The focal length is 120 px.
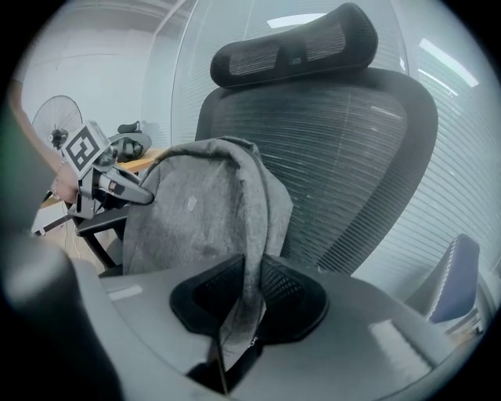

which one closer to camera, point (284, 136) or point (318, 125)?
point (318, 125)
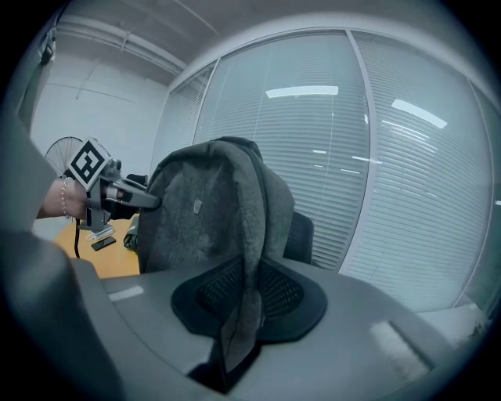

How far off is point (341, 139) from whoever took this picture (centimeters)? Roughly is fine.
about 38 centimetres
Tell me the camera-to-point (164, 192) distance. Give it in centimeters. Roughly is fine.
about 19 centimetres
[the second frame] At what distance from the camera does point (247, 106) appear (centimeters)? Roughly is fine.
about 59 centimetres
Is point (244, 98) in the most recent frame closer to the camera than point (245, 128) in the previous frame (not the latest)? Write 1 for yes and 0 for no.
0
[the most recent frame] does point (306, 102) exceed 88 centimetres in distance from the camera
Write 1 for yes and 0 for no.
0
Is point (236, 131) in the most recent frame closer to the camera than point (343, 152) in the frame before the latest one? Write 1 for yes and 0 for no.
0
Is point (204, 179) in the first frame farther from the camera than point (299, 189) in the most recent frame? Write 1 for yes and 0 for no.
0
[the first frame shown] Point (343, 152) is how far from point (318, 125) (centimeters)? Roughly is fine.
about 6 centimetres
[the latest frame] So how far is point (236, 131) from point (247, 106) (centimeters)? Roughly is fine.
about 16 centimetres
